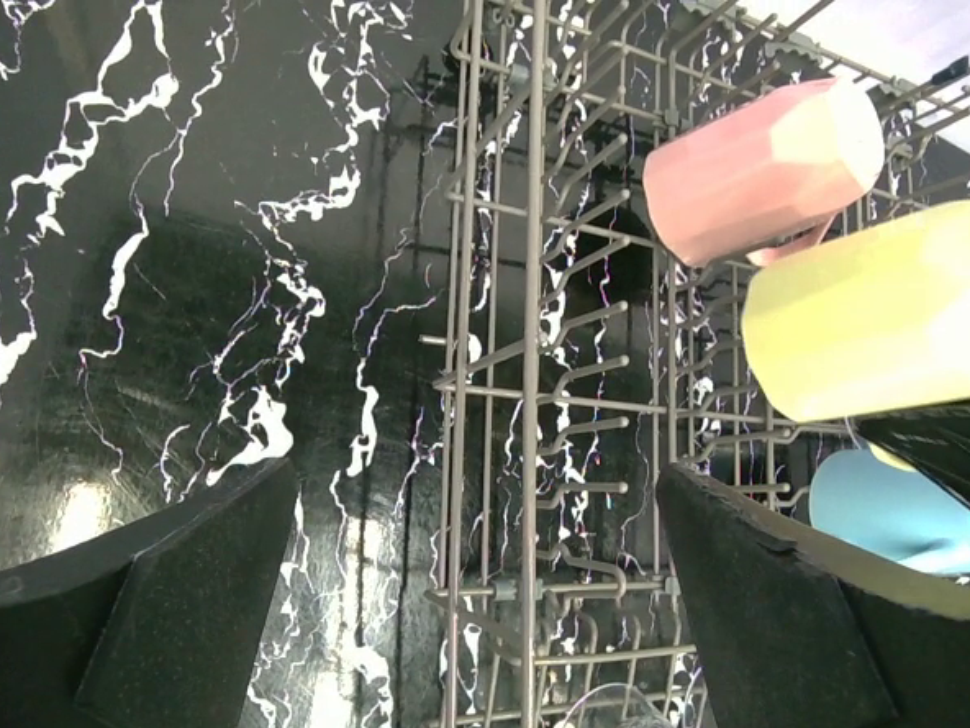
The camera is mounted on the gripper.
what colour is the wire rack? Grey
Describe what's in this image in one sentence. A gripper's two dark fingers reach over a wire dish rack holding pink, yellow and blue cups, on a black surface with white veins.
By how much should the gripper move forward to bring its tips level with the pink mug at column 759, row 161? roughly 23.6 centimetres
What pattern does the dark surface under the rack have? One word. Marble
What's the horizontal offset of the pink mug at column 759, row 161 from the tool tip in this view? right by 14.7 centimetres
